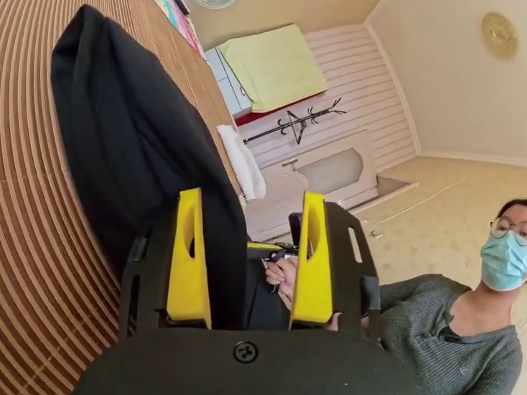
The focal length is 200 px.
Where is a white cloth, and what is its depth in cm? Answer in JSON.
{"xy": [243, 162], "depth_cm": 93.5}
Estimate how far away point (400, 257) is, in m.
1.136
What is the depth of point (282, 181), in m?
2.954
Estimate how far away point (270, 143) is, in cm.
293.3
